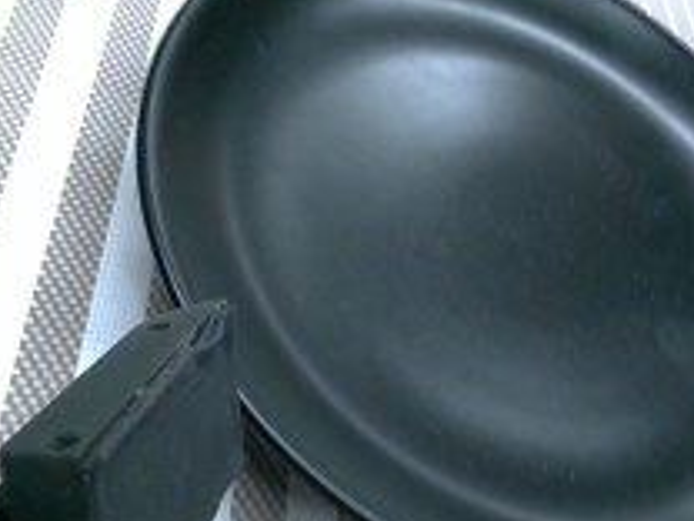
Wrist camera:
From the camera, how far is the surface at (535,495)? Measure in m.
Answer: Close to 0.158 meters.
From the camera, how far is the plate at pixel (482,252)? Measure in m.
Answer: Close to 0.199 meters.
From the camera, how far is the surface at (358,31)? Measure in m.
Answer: Close to 0.222 meters.
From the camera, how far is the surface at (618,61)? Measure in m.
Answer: Close to 0.248 meters.
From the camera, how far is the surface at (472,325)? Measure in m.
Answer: Close to 0.185 meters.
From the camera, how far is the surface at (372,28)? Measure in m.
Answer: Close to 0.224 meters.
